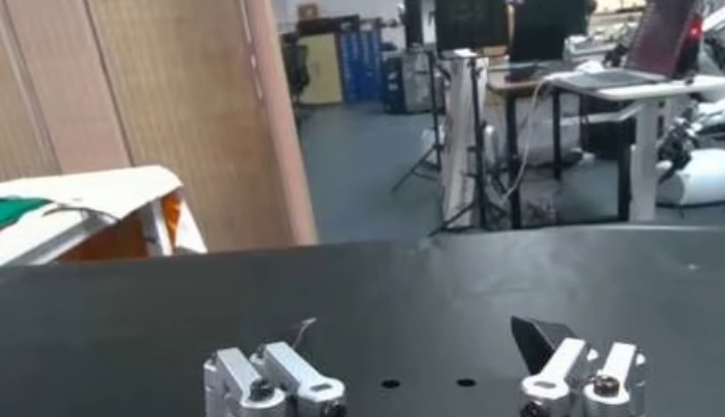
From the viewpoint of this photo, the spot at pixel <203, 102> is 2.2 m away.
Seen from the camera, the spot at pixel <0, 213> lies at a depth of 1.0 m.
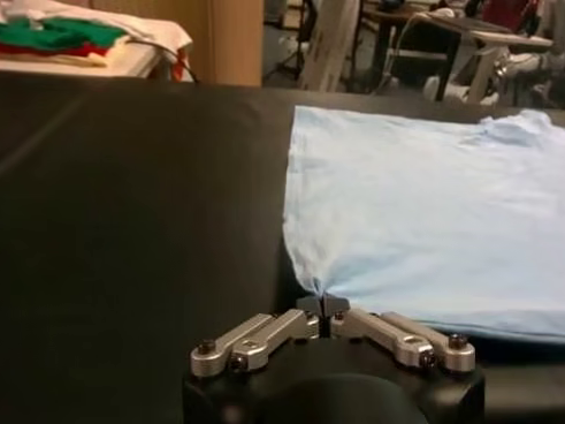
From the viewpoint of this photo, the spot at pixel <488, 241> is 0.4 m away.
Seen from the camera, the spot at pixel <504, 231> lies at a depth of 0.4 m.
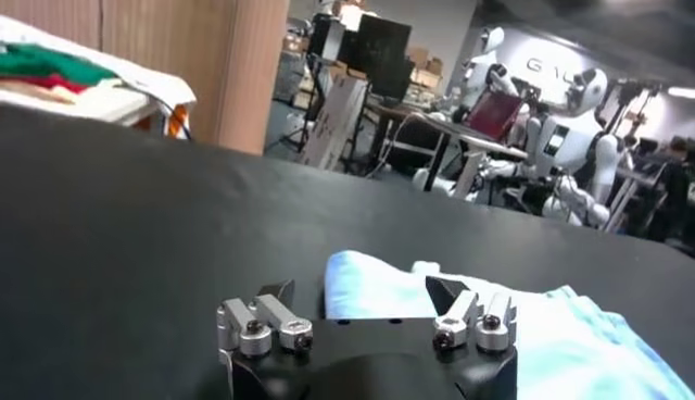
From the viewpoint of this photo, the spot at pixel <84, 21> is 1.6 m away.
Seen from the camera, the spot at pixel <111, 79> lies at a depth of 0.8 m.
